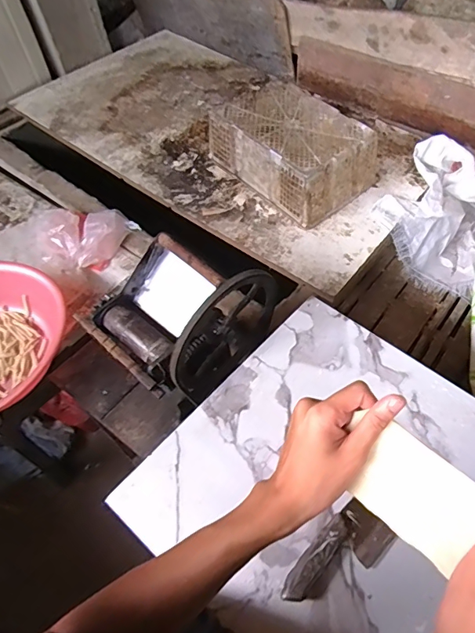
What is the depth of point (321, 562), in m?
0.593
